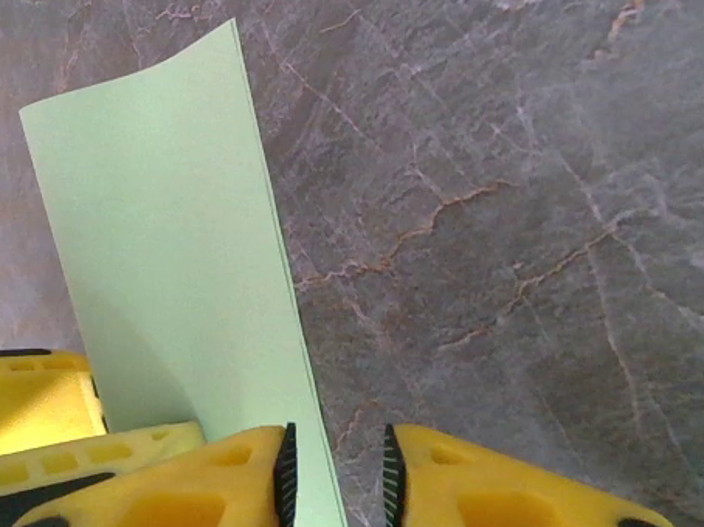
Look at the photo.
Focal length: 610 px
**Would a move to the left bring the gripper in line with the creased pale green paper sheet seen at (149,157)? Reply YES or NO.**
YES

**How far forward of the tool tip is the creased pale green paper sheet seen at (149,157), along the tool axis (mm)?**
91

